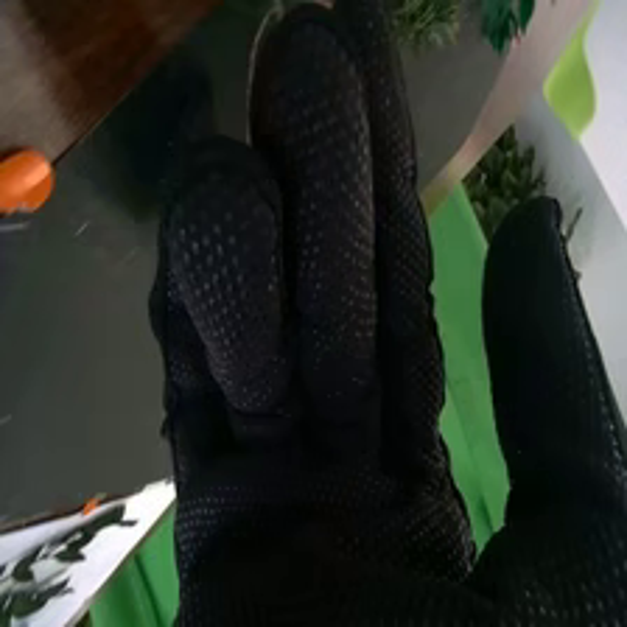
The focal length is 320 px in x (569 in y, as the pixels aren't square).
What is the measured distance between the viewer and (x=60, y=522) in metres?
0.21

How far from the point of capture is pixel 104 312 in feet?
0.43

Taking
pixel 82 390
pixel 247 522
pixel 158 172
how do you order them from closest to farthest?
pixel 247 522, pixel 158 172, pixel 82 390

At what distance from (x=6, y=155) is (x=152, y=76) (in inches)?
1.40

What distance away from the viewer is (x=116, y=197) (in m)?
0.10

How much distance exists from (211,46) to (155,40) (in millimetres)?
16

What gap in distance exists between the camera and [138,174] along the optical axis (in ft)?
0.34

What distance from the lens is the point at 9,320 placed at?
10.5cm

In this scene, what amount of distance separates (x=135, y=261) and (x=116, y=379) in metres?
0.06

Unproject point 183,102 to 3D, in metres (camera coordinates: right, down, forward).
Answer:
(-0.042, -0.037, 0.100)

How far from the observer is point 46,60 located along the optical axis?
7.2cm

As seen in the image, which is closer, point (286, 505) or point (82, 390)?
point (286, 505)

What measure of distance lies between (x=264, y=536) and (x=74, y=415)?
0.459 feet

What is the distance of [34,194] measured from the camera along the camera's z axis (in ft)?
0.28

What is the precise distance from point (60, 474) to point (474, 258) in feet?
4.19

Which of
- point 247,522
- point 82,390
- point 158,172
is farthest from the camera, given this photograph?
point 82,390

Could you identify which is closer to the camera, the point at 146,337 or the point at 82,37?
the point at 82,37

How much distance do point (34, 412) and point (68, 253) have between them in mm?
64

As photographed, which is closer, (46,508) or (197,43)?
(197,43)

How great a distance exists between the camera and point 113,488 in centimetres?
23.4

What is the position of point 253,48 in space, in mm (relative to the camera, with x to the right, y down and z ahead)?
(-21, -49, 105)

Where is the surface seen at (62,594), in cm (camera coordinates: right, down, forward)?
(-23.8, 15.0, 29.4)

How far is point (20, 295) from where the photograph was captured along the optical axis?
102 millimetres
